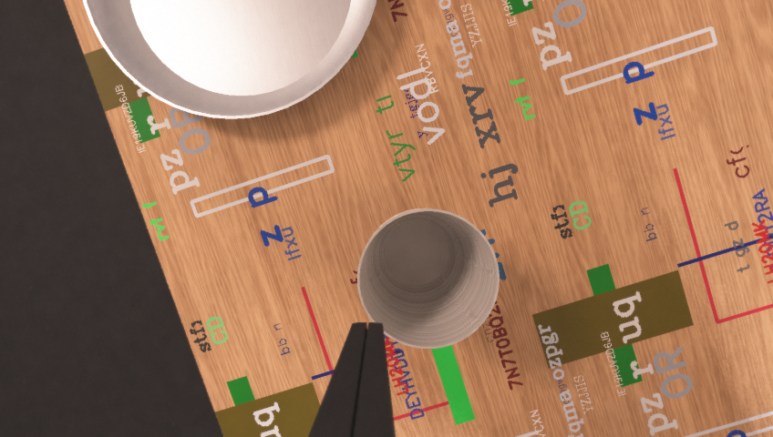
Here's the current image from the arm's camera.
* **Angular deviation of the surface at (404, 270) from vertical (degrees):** 90
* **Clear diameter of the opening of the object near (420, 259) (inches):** 2.8
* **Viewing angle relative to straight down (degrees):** 3
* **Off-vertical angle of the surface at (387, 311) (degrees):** 3
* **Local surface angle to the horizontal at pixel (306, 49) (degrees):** 0
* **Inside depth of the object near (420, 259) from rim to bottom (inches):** 3.2
